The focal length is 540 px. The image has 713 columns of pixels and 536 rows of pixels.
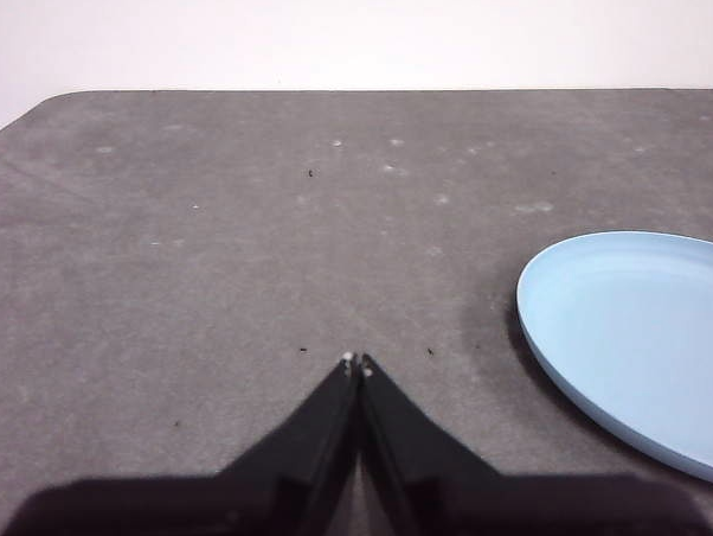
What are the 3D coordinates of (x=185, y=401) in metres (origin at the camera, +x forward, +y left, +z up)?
(0.275, 0.087, -0.068)

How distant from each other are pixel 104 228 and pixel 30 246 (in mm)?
51

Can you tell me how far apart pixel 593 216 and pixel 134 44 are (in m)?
0.601

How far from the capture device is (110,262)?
0.380 m

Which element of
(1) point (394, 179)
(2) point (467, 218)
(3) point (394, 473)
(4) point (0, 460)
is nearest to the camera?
(3) point (394, 473)

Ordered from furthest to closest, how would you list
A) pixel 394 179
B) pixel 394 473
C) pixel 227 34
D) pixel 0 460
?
pixel 227 34 → pixel 394 179 → pixel 0 460 → pixel 394 473

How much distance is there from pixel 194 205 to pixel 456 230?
8.64 inches

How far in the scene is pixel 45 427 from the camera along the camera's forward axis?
0.856ft

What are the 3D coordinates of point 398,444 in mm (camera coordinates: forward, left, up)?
(88, -7, -29)

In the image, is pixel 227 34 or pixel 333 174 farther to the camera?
pixel 227 34

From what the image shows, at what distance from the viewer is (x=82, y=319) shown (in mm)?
328

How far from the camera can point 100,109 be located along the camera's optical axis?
66.1 centimetres

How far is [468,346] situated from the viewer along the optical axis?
0.314 meters

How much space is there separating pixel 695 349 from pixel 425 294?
0.517 ft

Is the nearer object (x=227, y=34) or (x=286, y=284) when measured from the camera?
(x=286, y=284)

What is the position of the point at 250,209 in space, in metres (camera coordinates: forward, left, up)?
(0.451, 0.089, 0.049)

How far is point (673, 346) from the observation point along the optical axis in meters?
0.310

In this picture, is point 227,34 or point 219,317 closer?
point 219,317

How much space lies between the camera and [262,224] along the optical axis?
1.410ft

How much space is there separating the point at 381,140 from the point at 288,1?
24.8 cm

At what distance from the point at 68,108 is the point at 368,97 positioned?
1.235ft

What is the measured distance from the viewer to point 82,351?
0.998 ft

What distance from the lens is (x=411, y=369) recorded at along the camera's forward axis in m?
0.298
